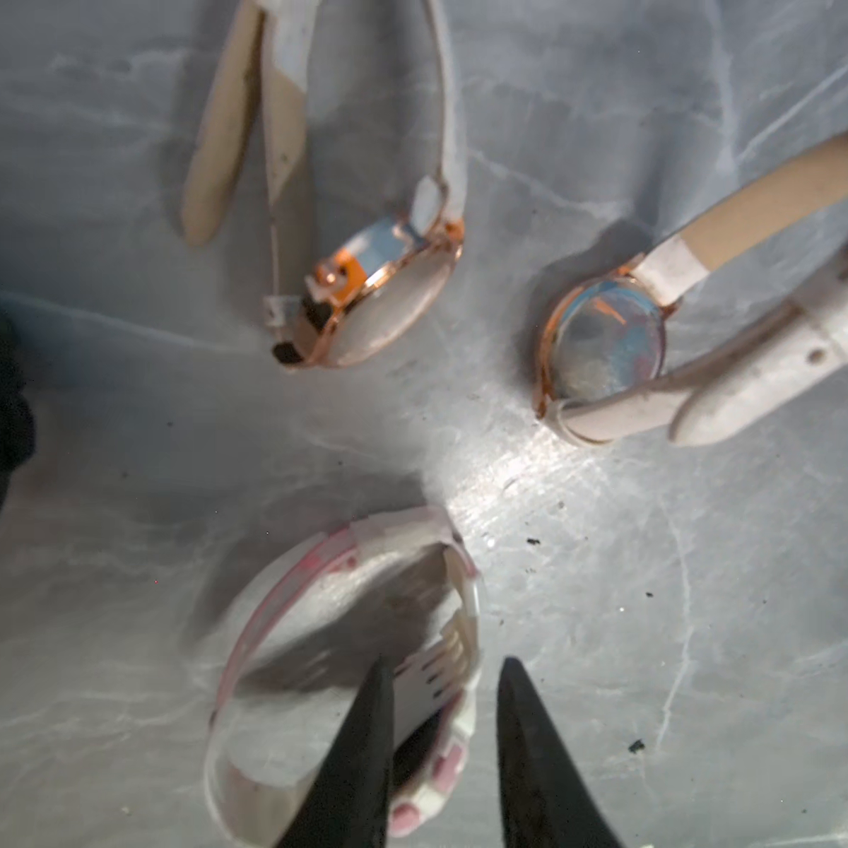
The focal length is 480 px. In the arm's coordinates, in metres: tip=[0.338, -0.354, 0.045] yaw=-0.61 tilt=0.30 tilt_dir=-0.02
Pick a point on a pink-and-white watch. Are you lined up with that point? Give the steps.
Pink-and-white watch: at (394, 528)
Where the gripper would land: (442, 658)
Error right in the picture ≈ -0.007 m
Error up in the picture ≈ 0.024 m
Picture right, in the arm's axes = (cos(yaw), sin(yaw)) = (cos(-0.61), sin(-0.61)) = (0.820, -0.573)
Picture up, in the arm's axes = (-sin(yaw), cos(yaw)) = (0.573, 0.820)
Move = error right × picture right + error up × picture up = -0.007 × (0.820, -0.573) + 0.024 × (0.573, 0.820) = (0.008, 0.024) m
New position = tip + move = (0.338, -0.354) + (0.008, 0.024) = (0.346, -0.330) m
Distance to move = √(0.008² + 0.024²) = 0.025 m
Lined up (within 0.02 m)? 0.025 ≥ 0.02, so no
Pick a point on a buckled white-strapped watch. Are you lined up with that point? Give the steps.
Buckled white-strapped watch: at (604, 346)
Where the gripper would land: (442, 658)
Error right in the picture ≈ 0.039 m
Error up in the picture ≈ 0.059 m
Picture right, in the arm's axes = (cos(yaw), sin(yaw)) = (cos(-0.61), sin(-0.61)) = (0.820, -0.573)
Picture up, in the arm's axes = (-sin(yaw), cos(yaw)) = (0.573, 0.820)
Move = error right × picture right + error up × picture up = 0.039 × (0.820, -0.573) + 0.059 × (0.573, 0.820) = (0.066, 0.026) m
New position = tip + move = (0.338, -0.354) + (0.066, 0.026) = (0.404, -0.328) m
Distance to move = √(0.066² + 0.026²) = 0.071 m
Lined up (within 0.02 m)? 0.071 ≥ 0.02, so no
